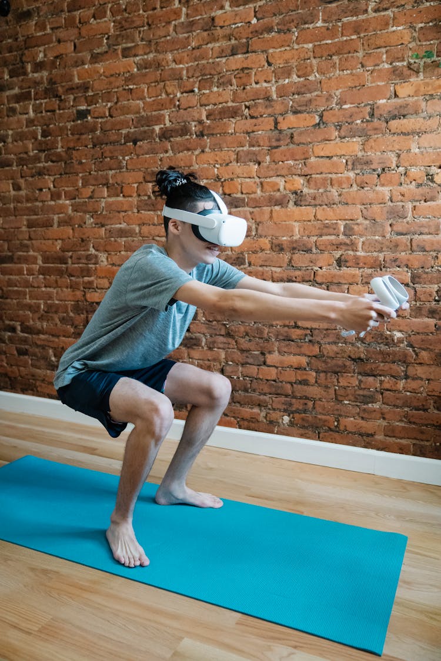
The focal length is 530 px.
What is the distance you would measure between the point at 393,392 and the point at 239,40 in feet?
6.53

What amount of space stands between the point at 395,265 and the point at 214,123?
4.07ft

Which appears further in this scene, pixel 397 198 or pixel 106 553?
pixel 397 198

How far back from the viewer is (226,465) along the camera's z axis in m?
2.77

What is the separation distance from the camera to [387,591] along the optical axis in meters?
1.71

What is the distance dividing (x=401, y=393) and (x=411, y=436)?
0.73ft

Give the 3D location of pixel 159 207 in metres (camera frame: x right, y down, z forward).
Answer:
(-0.36, -0.72, 3.08)

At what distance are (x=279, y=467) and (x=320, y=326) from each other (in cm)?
77

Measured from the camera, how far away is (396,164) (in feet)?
8.22

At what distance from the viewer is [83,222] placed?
3.34 meters

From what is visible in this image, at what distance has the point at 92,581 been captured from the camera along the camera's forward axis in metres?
1.76

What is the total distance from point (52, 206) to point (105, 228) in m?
0.45

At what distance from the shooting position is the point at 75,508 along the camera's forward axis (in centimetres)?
226

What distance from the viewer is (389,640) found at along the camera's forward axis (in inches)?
59.2

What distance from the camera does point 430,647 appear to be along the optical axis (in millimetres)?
1474

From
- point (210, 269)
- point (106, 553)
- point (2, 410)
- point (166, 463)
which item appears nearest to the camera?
point (106, 553)

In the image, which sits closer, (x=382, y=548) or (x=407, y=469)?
(x=382, y=548)

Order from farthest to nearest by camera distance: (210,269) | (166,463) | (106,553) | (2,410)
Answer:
(2,410) → (166,463) → (210,269) → (106,553)

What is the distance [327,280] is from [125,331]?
1.14 m

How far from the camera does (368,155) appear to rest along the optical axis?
2.55 meters

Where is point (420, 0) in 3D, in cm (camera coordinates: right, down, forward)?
(90, -149, 238)

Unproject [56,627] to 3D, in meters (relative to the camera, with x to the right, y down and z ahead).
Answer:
(-0.48, 0.87, 1.54)
